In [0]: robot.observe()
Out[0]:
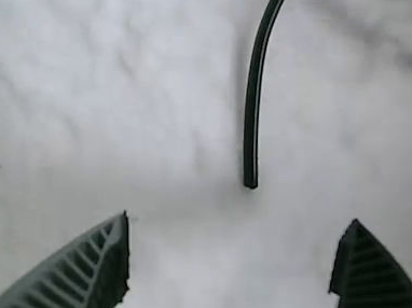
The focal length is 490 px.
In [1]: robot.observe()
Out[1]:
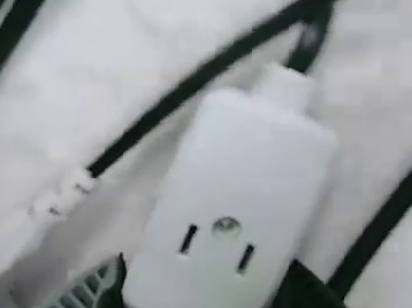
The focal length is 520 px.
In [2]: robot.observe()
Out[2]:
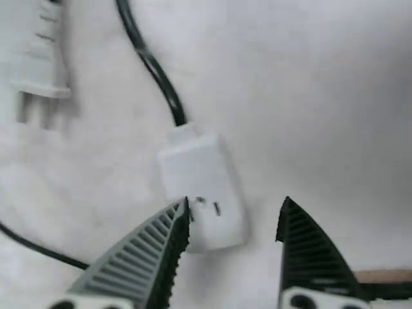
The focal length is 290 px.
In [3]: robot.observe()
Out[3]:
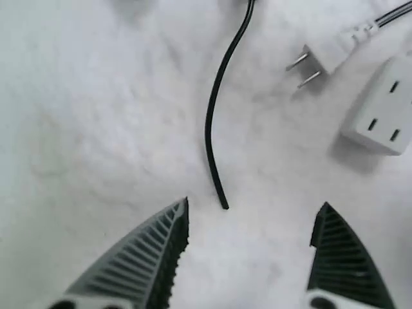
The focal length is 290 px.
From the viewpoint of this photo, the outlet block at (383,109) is 0.15 m away.
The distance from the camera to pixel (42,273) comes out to 0.22 m.
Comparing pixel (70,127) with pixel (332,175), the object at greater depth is pixel (70,127).
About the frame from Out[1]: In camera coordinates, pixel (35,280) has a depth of 0.13 m.
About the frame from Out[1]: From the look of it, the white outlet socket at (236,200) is 0.10 m from the camera.
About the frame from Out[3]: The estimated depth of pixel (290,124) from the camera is 0.18 m.
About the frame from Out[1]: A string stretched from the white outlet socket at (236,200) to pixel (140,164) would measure 0.03 m.
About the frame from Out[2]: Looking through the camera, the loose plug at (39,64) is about 0.12 m away.
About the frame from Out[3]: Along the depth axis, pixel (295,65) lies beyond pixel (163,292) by 0.09 m.
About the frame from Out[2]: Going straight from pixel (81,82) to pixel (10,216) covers 0.09 m.
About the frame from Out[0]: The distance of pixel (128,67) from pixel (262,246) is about 0.07 m.
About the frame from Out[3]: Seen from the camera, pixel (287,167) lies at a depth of 0.18 m.
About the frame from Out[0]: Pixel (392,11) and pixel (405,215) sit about 0.06 m from each other.
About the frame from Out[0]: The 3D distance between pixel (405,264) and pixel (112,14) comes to 0.12 m.
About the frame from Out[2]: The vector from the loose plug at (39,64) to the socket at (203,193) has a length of 0.09 m.
